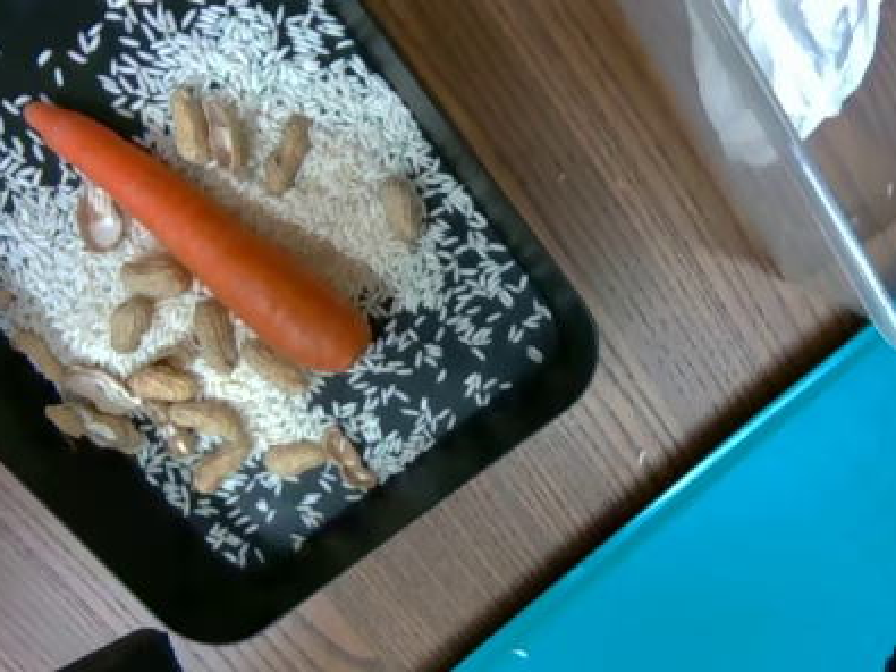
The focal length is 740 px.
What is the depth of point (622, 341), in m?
0.287
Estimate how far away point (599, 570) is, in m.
0.306
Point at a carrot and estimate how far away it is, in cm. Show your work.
Pixel: (261, 280)
Edge pixels: (71, 111), (352, 362)
Apparent size = √((352 - 71)² + (362 - 111)²) = 377 px
Actual size ≈ 12.5 cm
Distance from the camera = focal length · actual size / apparent size = 740 · 12.5 / 377 = 24.5 cm
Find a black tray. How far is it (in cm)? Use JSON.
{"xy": [216, 600], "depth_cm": 28.5}
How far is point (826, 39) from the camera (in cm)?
24.1
